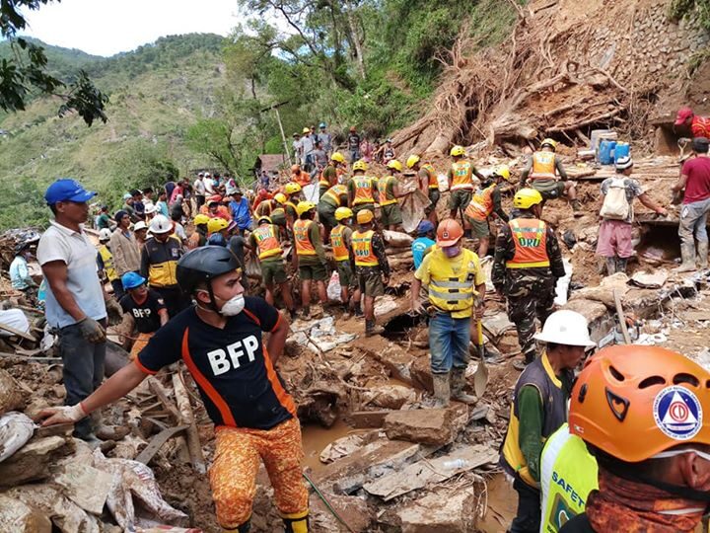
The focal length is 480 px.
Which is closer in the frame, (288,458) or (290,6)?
(288,458)

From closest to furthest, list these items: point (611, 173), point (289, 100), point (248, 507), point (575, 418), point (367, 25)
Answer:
point (575, 418) → point (248, 507) → point (611, 173) → point (367, 25) → point (289, 100)

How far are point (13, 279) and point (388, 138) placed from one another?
1304 cm

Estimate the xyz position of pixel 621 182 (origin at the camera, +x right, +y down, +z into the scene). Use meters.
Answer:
(3.79, -1.20, 6.77)

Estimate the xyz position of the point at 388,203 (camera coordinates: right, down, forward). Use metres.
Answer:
(0.67, -1.28, 9.71)

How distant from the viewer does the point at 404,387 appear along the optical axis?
581 cm

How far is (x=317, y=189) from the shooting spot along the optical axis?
13.2 m

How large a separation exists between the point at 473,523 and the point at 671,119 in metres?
9.83

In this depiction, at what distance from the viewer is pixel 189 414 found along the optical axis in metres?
4.54

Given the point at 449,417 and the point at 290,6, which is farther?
the point at 290,6

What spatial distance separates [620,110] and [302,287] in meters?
9.22

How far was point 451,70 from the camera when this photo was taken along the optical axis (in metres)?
17.2

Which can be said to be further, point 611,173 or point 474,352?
point 611,173

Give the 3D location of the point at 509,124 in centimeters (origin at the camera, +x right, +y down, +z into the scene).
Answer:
(403, -369, 1242)

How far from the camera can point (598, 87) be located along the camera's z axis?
12.4m

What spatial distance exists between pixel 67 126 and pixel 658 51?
77.5 meters

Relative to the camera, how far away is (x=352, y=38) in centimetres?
2534

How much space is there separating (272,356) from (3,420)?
1.38 metres

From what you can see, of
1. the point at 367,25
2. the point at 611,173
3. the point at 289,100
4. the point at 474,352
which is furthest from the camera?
the point at 289,100

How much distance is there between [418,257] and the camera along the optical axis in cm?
649

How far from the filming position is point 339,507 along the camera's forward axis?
3.59 m

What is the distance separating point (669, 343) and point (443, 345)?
8.95ft

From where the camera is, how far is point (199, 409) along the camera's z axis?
5.36 m
